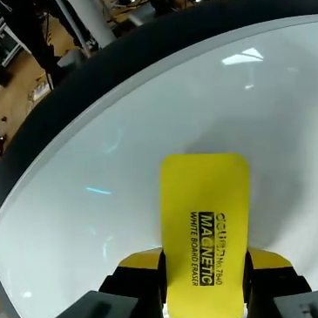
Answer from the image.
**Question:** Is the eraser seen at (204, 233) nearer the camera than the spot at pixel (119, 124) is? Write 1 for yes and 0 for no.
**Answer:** 1

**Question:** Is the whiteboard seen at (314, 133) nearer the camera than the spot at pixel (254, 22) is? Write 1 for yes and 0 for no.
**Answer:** 1

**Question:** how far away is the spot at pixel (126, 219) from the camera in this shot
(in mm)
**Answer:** 133 millimetres

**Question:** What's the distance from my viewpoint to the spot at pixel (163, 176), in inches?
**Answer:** 3.7 inches

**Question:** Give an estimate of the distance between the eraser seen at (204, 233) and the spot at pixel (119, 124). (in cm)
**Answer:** 10.8 centimetres

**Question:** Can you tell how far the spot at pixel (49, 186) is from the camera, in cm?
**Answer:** 16.2 centimetres

